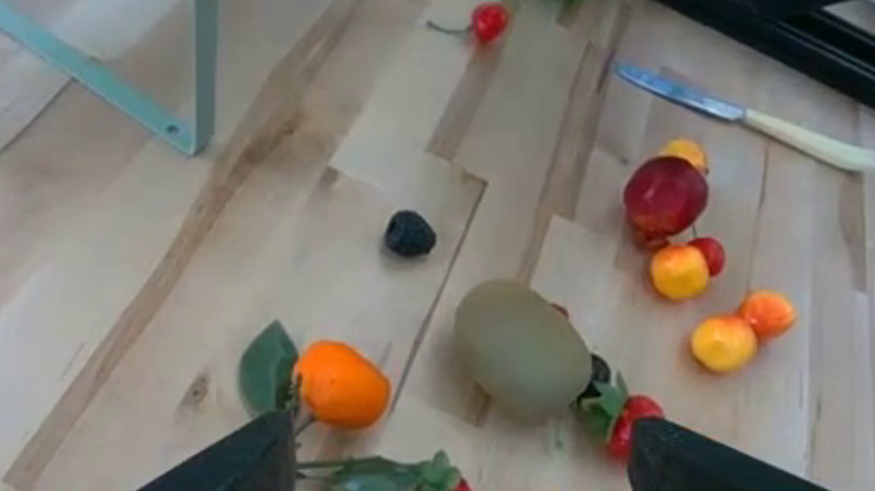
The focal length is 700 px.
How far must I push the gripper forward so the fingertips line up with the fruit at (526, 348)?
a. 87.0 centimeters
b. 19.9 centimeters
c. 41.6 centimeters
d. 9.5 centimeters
b.
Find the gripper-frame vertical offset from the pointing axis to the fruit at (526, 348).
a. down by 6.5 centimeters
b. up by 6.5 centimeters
a.
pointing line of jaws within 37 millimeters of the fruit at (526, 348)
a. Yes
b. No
b.
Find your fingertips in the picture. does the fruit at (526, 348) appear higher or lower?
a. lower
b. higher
b.
